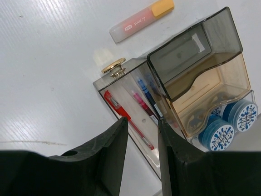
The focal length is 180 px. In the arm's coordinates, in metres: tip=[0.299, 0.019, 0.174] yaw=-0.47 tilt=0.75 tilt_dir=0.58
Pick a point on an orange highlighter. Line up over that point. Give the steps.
Orange highlighter: at (141, 18)
Spot straight below the gripper: (105, 88)
Error right in the picture ≈ 0.060 m
Error up in the picture ≈ 0.109 m
Picture right, in the arm's axes = (cos(yaw), sin(yaw)) = (cos(-0.47), sin(-0.47)) = (0.892, -0.453)
Picture up, in the arm's axes = (-sin(yaw), cos(yaw)) = (0.453, 0.892)
Move = error right * picture right + error up * picture up = 0.060 * (0.892, -0.453) + 0.109 * (0.453, 0.892) = (0.103, 0.070) m
New position = tip + move = (0.299, 0.019) + (0.103, 0.070) = (0.402, 0.089) m
Length of the move = sqrt(0.103^2 + 0.070^2) = 0.125 m
Lined up already (within 0.02 m)? 0.125 >= 0.02, so no
